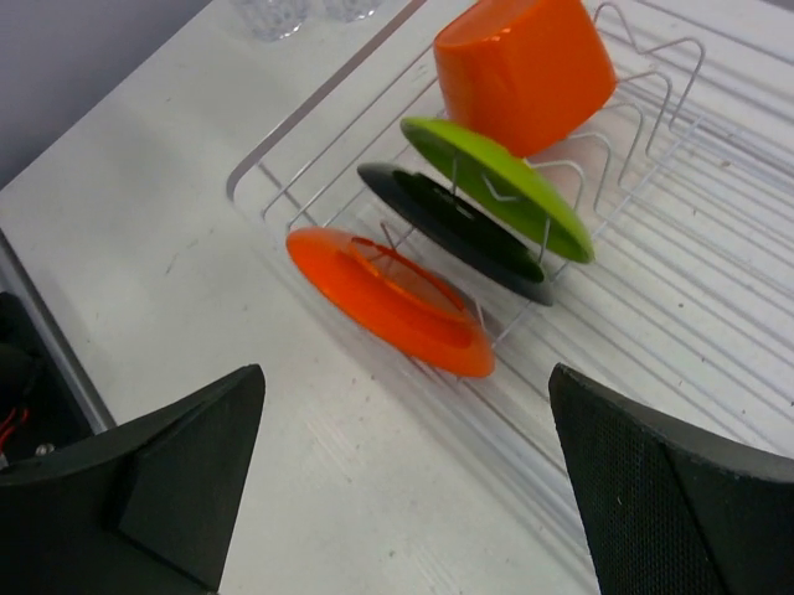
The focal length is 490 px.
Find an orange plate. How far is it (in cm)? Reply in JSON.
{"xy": [376, 285], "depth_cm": 25.5}
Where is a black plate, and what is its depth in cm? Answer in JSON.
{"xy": [442, 216], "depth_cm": 25.9}
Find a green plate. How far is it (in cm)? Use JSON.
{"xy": [519, 207], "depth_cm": 31.0}
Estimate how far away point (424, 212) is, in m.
0.258
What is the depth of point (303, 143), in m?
0.468
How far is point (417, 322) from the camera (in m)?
0.251
